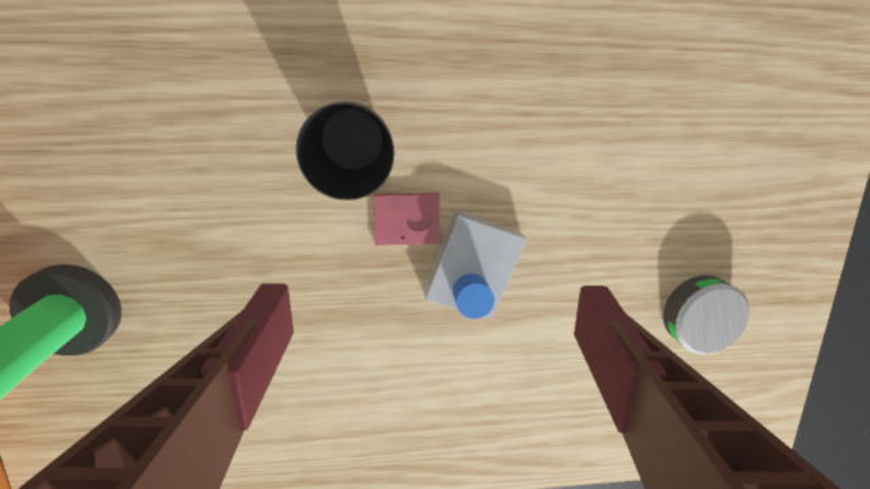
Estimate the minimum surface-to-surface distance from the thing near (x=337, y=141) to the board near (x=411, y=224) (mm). 27
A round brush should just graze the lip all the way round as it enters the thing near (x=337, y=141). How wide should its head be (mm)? 70
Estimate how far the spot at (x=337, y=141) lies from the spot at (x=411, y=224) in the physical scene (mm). 107
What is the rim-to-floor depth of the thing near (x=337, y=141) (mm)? 100
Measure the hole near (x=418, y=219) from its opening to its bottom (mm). 4
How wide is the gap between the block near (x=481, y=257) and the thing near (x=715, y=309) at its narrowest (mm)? 190
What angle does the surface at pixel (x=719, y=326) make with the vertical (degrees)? 90
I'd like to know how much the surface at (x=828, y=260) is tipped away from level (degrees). 0
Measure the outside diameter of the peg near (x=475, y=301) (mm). 38
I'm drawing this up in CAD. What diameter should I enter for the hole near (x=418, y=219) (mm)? 26
